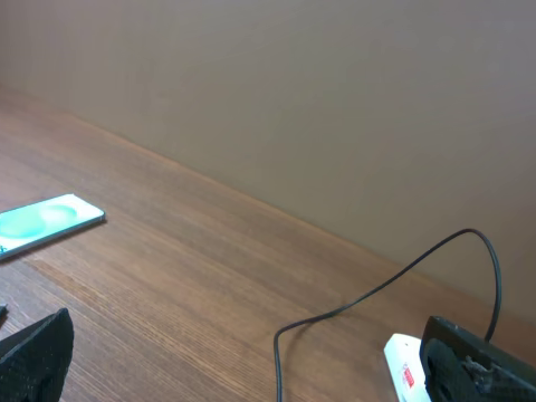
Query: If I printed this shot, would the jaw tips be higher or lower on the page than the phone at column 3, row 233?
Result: lower
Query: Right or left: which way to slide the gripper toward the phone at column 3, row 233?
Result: left
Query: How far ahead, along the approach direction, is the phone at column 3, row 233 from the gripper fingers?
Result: around 25 centimetres
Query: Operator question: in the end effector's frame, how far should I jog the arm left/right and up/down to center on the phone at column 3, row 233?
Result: left by 25 centimetres, down by 12 centimetres
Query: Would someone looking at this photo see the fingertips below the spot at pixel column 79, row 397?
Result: no
